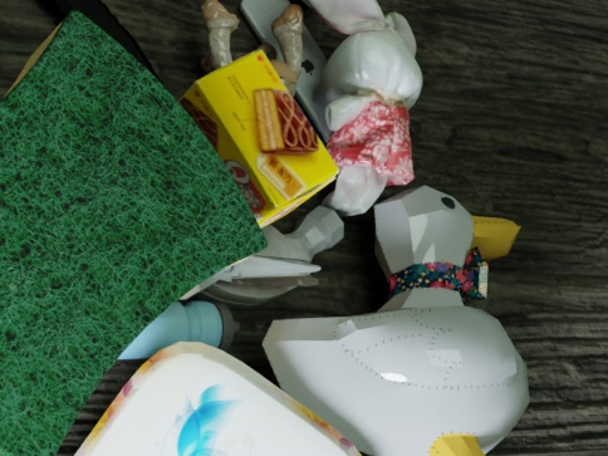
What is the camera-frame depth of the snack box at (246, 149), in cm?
81.8
